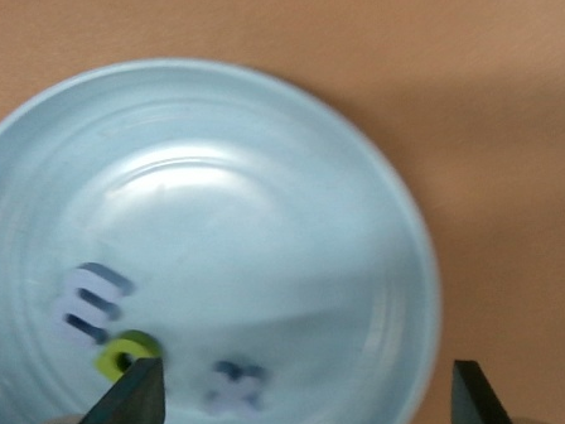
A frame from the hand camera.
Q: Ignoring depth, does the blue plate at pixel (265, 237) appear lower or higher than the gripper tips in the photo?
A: higher
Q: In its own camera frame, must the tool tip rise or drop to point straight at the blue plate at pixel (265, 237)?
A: up
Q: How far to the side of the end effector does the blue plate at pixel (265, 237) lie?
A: 2.1 cm to the left
